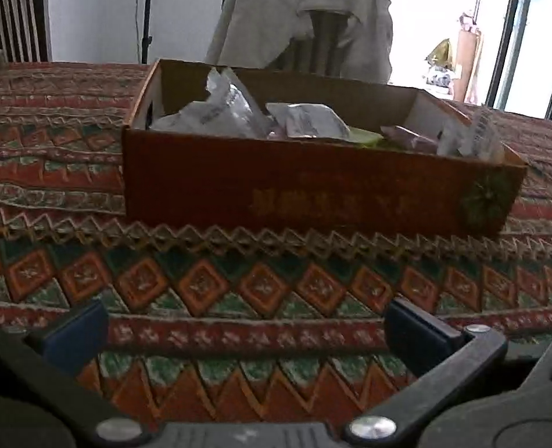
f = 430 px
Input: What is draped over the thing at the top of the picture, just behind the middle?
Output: A pale grey cloth or garment
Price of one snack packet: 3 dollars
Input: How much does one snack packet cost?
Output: One snack packet costs 3 dollars.
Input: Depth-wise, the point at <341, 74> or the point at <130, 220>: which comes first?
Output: the point at <130, 220>
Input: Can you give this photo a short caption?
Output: Open box of plastic-wrapped items on patterned fabric
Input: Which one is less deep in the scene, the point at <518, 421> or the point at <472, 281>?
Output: the point at <518, 421>
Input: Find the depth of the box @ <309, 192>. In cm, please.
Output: ~30.5 cm
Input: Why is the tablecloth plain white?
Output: It isn't; it's patterned in red and green.
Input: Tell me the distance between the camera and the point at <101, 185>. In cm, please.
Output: ~33.4 cm
